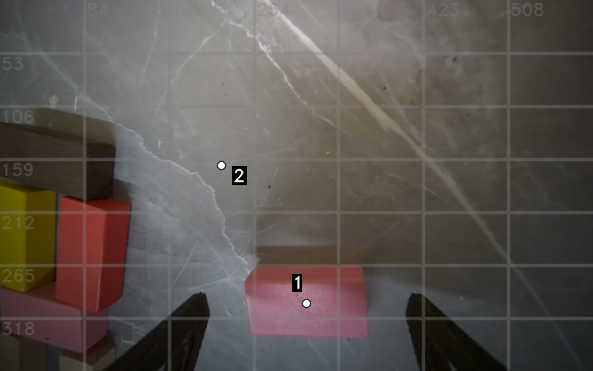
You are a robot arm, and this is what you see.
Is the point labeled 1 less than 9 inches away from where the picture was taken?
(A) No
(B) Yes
B
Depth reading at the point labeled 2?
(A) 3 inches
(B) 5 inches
B
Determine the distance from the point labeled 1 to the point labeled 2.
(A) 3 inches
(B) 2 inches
A
